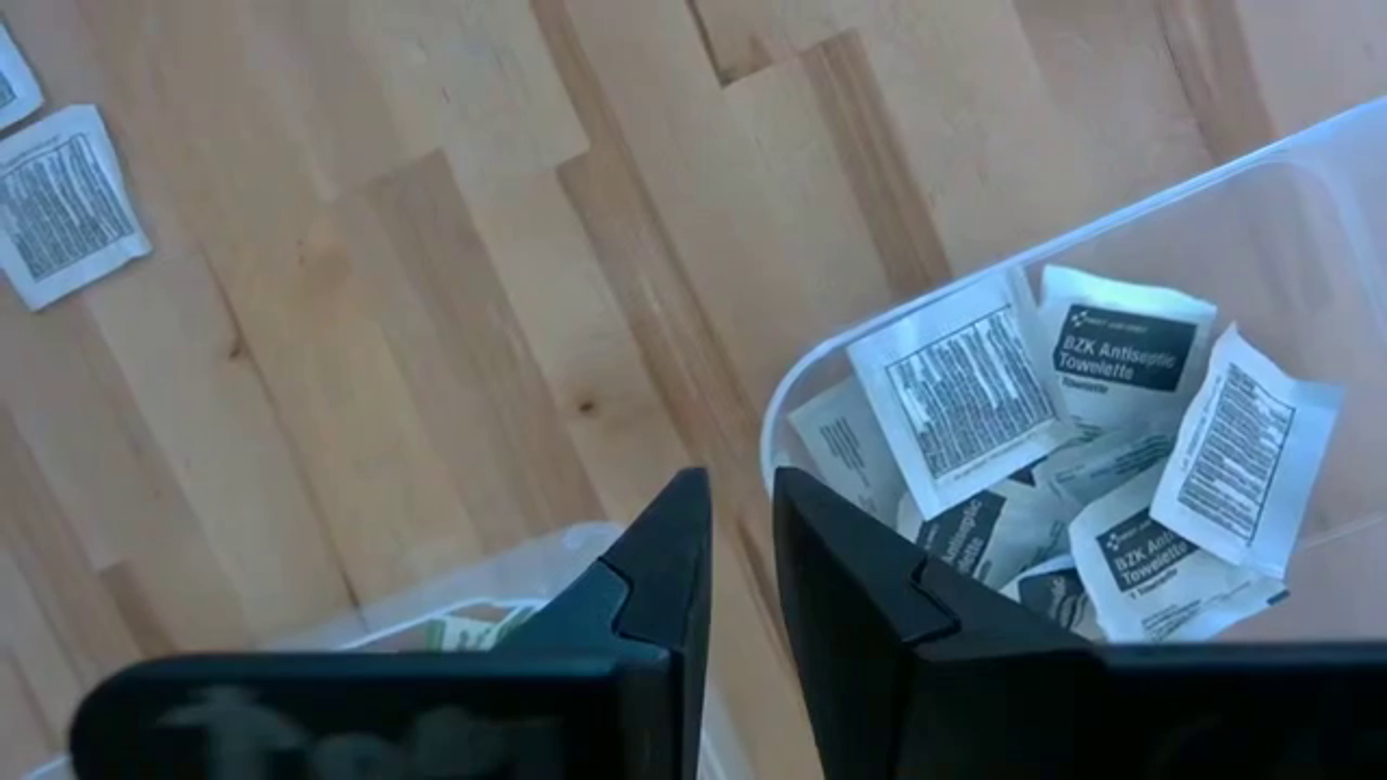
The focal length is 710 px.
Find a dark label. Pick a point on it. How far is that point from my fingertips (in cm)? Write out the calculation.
Where the fingertips would meet: at (759, 507), depth ≈ 10.9 cm
Dark label: at (1119, 347), depth ≈ 20.0 cm
Ahead = object depth - fingertip depth = 20.0 - 10.9 = 9.1 cm
Right of the fingertips ≈ 11.1 cm
Down from the fingertips ≈ -3.0 cm
Straight-line distance = √(ahead² + right² + down²) = √(9.1² + 11.1² + (-3.0)²) = 14.7 cm
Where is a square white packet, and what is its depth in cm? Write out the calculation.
Position in the image: (956, 375)
Opposite edges: (927, 307), (1011, 471)
Size in the image = √((1011 - 927)² + (471 - 307)²) = 184 px
Physical size ≈ 5.2 cm
Depth = focal length × physical size / size in the image = 710 × 5.2 / 184 = 20.1 cm
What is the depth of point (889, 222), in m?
0.216
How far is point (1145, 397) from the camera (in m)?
0.202
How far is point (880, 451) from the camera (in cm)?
21.5
